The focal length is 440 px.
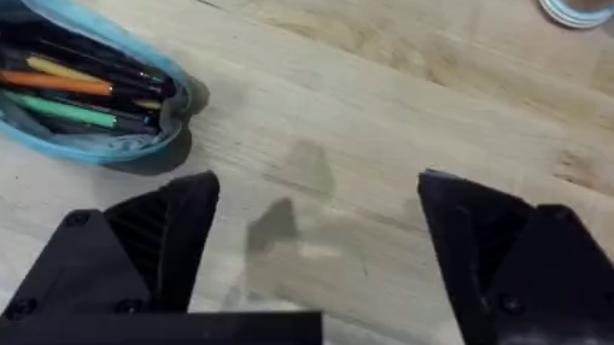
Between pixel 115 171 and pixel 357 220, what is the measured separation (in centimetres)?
21.6

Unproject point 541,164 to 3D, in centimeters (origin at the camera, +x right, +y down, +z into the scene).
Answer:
(21.1, -0.7, 39.3)

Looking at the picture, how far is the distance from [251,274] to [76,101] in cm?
20.4

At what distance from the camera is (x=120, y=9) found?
406 mm

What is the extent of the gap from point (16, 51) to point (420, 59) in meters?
0.348

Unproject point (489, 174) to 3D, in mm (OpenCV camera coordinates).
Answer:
(163, 1, 392)

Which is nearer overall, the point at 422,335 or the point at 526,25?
the point at 422,335

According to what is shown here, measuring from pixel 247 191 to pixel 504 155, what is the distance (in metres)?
0.232

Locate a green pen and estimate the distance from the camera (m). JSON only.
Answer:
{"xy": [57, 109], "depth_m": 0.356}

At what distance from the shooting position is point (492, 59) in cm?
40.4

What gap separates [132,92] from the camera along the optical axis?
14.24 inches

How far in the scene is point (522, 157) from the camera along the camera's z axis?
394mm

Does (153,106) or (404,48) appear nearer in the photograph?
(153,106)

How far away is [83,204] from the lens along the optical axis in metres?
0.386

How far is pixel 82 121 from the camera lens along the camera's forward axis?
35.7 cm

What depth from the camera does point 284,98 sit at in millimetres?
398

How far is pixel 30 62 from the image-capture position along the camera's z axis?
362 millimetres

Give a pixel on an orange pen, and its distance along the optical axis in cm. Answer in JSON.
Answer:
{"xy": [51, 81], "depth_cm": 35.6}
